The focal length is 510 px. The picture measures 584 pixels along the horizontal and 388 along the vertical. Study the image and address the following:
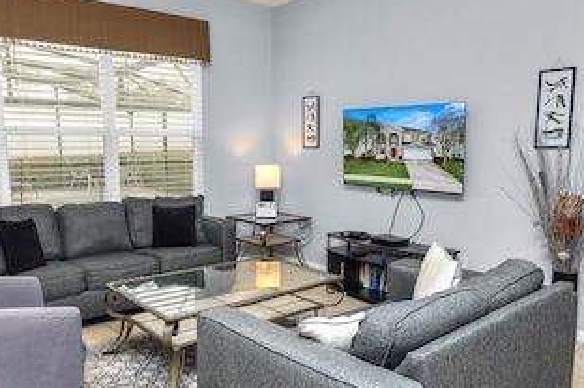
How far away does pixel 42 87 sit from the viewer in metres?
4.20

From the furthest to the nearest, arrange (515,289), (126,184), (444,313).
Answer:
(126,184)
(515,289)
(444,313)

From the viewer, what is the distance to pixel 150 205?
453 centimetres

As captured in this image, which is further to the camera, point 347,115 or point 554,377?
point 347,115

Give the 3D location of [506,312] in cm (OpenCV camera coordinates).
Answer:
(77, 43, 183)

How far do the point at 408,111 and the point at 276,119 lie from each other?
6.06 feet

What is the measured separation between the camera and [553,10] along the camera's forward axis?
3543mm

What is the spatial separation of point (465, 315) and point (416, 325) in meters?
0.25

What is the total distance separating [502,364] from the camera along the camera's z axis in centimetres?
176

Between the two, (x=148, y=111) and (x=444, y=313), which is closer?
(x=444, y=313)

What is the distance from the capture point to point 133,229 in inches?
172

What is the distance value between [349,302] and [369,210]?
949 mm

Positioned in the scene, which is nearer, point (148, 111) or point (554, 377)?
point (554, 377)

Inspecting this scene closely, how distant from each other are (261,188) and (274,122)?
90 centimetres

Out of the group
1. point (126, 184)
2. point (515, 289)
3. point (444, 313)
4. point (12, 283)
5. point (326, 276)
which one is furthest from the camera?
point (126, 184)

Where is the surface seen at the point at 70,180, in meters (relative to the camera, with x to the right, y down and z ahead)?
(-1.95, -0.10, 4.38)

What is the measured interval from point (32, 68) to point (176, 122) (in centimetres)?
136

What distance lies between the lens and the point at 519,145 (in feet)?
12.3

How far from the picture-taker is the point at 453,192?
4.10 m

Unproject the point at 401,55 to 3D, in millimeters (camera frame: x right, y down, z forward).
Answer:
(926, -1171, 4470)

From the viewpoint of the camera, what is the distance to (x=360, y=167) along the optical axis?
15.6 ft

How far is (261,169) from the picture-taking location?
206 inches

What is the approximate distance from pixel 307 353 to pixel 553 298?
1.12 meters
